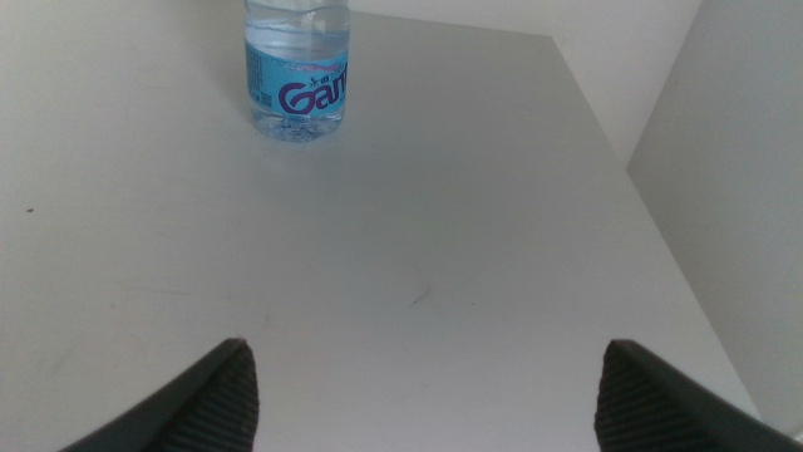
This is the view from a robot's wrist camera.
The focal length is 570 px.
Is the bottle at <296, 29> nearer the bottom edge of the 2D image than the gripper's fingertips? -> No.
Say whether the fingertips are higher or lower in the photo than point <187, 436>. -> The fingertips are higher in the photo.
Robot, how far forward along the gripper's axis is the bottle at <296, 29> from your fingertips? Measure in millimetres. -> Something like 260 millimetres.
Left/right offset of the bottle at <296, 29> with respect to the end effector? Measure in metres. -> I'd say 0.07 metres left.
